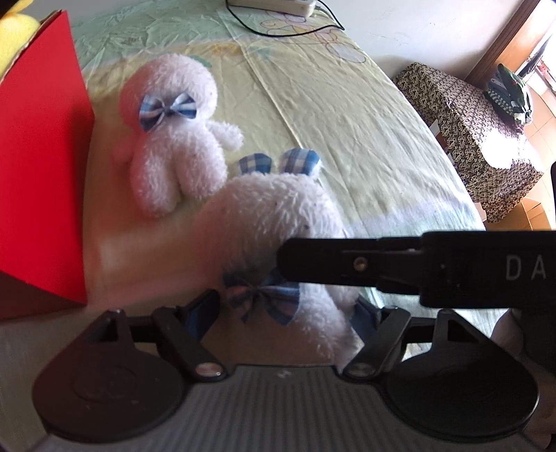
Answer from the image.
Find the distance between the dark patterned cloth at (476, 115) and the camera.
66.6 centimetres
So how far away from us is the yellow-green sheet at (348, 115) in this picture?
26.0 centimetres
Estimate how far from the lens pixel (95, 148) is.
18.0 centimetres
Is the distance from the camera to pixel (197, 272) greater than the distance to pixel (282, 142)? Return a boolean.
False
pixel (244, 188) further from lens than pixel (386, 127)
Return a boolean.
False
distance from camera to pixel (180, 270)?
16.1 centimetres
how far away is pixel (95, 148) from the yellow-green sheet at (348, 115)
26.2 centimetres
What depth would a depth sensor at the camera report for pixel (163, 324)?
8.0 centimetres
